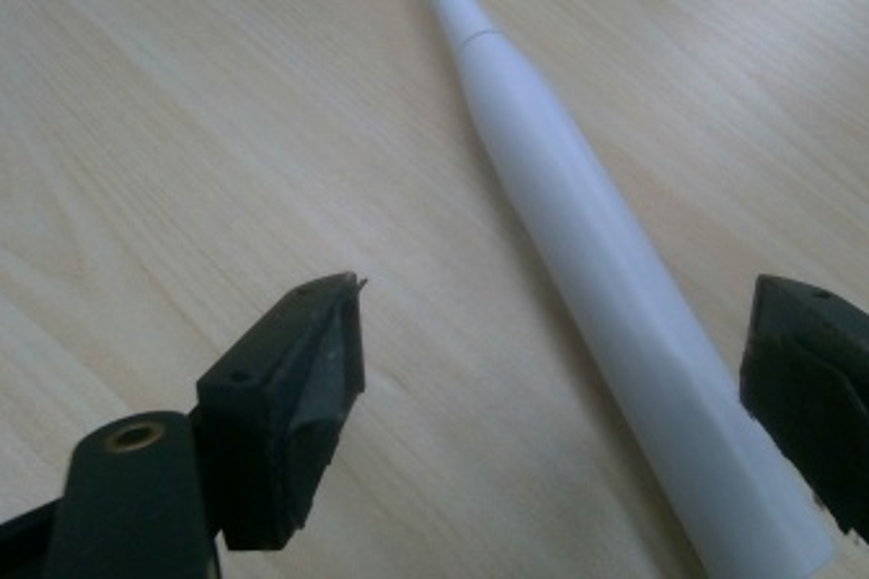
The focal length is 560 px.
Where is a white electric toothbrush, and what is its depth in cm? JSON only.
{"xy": [746, 513], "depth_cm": 10.5}
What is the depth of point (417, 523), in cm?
12.3
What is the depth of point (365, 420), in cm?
13.0
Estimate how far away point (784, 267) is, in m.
0.165
